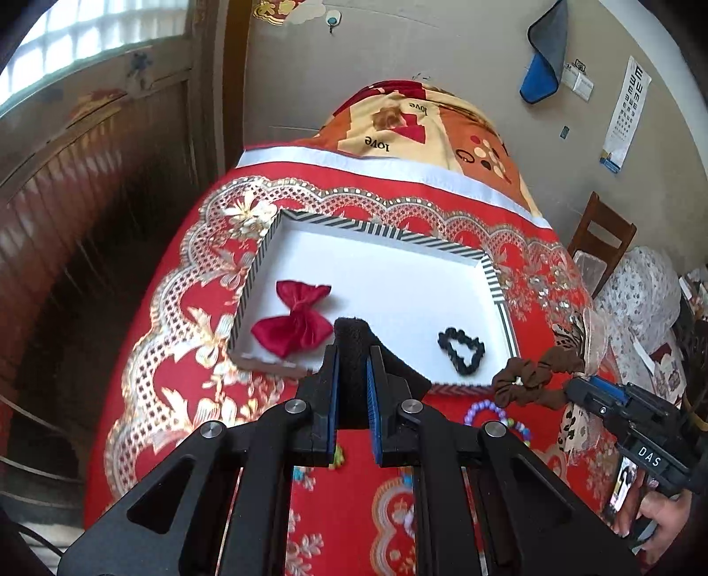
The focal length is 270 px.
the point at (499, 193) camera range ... 49.4 centimeters.
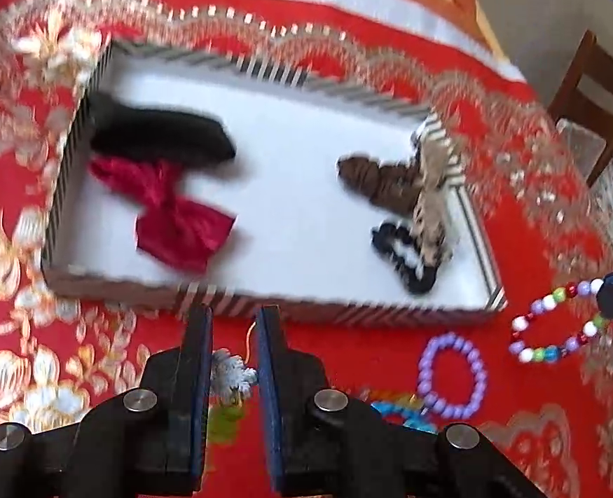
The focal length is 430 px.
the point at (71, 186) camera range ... 24.7 centimeters.
